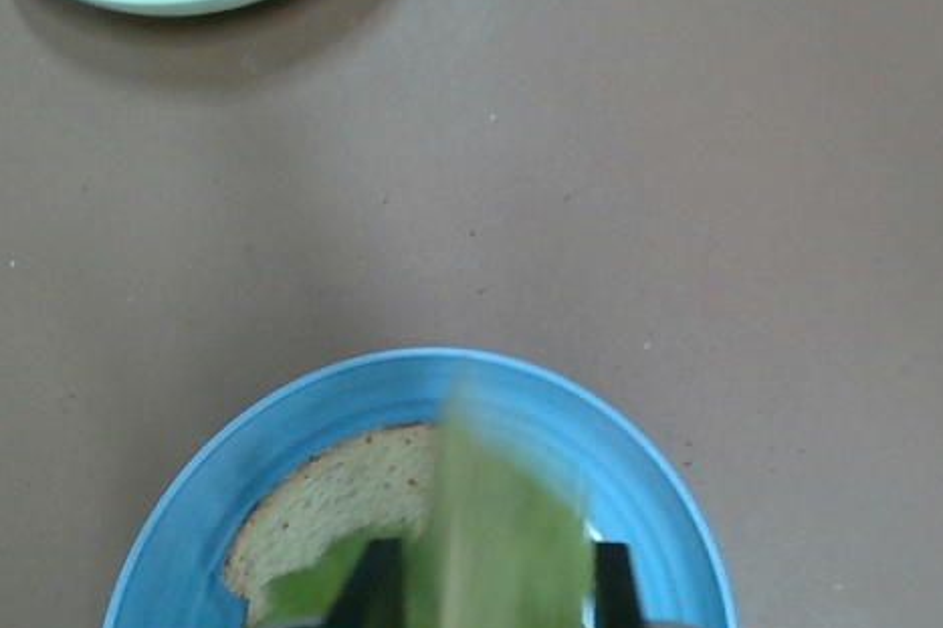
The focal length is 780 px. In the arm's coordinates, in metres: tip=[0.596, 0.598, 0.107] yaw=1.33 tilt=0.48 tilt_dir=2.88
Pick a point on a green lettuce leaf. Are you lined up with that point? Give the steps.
Green lettuce leaf: pixel (499, 566)
Where the gripper would land: (503, 589)
Gap right in the image ≈ -0.001 m
Gap up in the image ≈ 0.005 m
Image right, in the arm's axes = (cos(yaw), sin(yaw)) = (cos(1.33), sin(1.33)) = (0.238, 0.971)
Image up, in the arm's axes = (-sin(yaw), cos(yaw)) = (-0.971, 0.238)
Move = gap right * image right + gap up * image up = -0.001 * (0.238, 0.971) + 0.005 * (-0.971, 0.238) = (-0.005, 0.000) m
Target = tip + move = (0.596, 0.598) + (-0.005, 0.000) = (0.591, 0.598) m
Distance to move = sqrt((-0.005)^2 + 0.000^2) = 0.005 m
Lined up (within 0.02 m)? 0.005 < 0.02, so yes
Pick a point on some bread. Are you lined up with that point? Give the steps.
Bread: pixel (336, 493)
Where the gripper would land: (503, 589)
Gap right in the image ≈ -0.058 m
Gap up in the image ≈ 0.031 m
Image right, in the arm's axes = (cos(yaw), sin(yaw)) = (cos(1.33), sin(1.33)) = (0.238, 0.971)
Image up, in the arm's axes = (-sin(yaw), cos(yaw)) = (-0.971, 0.238)
Move = gap right * image right + gap up * image up = -0.058 * (0.238, 0.971) + 0.031 * (-0.971, 0.238) = (-0.044, -0.049) m
Target = tip + move = (0.596, 0.598) + (-0.044, -0.049) = (0.552, 0.549) m
Distance to move = sqrt((-0.044)^2 + (-0.049)^2) = 0.066 m
Lined up (within 0.02 m)? 0.066 >= 0.02, so no
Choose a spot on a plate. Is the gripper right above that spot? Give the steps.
Plate: pixel (667, 503)
Where the gripper would land: (503, 589)
Gap right in the image ≈ 0.051 m
Gap up in the image ≈ 0.026 m
Image right, in the arm's axes = (cos(yaw), sin(yaw)) = (cos(1.33), sin(1.33)) = (0.238, 0.971)
Image up, in the arm's axes = (-sin(yaw), cos(yaw)) = (-0.971, 0.238)
Move = gap right * image right + gap up * image up = 0.051 * (0.238, 0.971) + 0.026 * (-0.971, 0.238) = (-0.013, 0.056) m
Target = tip + move = (0.596, 0.598) + (-0.013, 0.056) = (0.583, 0.654) m
Distance to move = sqrt((-0.013)^2 + 0.056^2) = 0.057 m
Lined up (within 0.02 m)? 0.057 >= 0.02, so no
